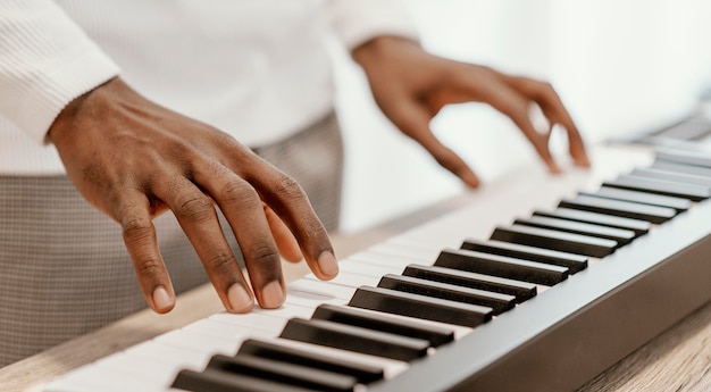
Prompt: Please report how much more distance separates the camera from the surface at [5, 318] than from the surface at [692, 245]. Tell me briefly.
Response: 25.0 centimeters, approximately.

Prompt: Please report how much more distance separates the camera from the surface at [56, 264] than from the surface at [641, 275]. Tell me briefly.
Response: 33.1 centimeters, approximately.

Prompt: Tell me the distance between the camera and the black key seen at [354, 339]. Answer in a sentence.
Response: Its depth is about 91.1 centimeters.

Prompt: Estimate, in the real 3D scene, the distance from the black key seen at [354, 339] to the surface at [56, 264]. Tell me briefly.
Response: 51.3 centimeters or so.

